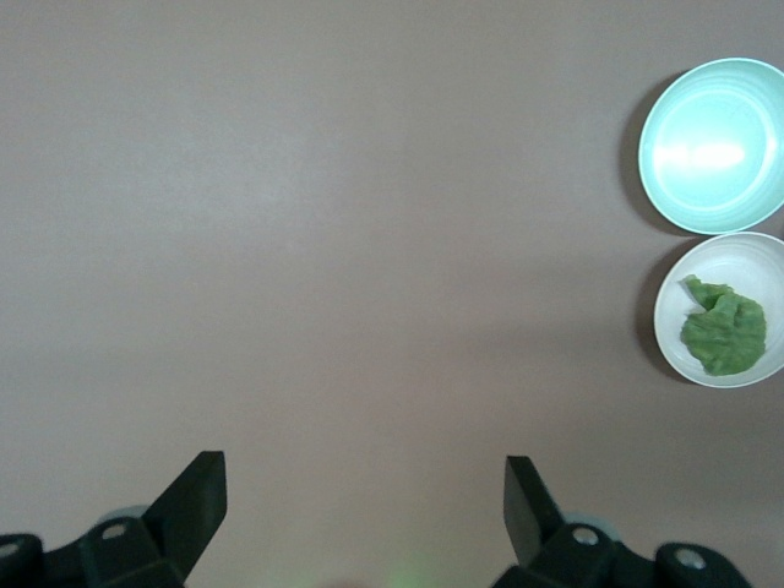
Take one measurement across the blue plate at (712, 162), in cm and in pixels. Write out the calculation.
True span: about 19.6 cm
Opposite edges: (711, 61), (711, 233)
Apparent span = 233 - 61 = 172 px
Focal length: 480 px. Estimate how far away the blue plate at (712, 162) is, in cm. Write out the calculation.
Depth = focal length * true span / apparent span = 480 * 19.6 / 172 = 54.7 cm
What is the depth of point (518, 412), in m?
0.634
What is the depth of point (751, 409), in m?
0.631
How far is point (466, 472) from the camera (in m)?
0.650
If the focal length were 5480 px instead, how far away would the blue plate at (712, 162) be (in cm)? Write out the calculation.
Depth = focal length * true span / apparent span = 5480 * 19.6 / 172 = 624.5 cm
